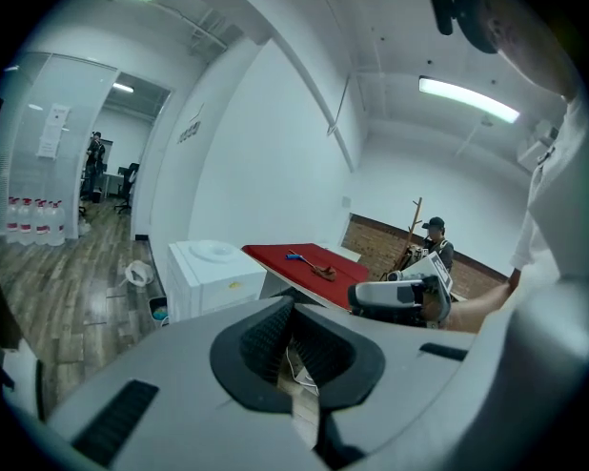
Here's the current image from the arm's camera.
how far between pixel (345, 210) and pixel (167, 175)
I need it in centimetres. 261.5
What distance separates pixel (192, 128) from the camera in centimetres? 79.5
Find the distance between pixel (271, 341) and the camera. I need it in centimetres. 7.6
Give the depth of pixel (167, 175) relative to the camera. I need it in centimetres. 105.4
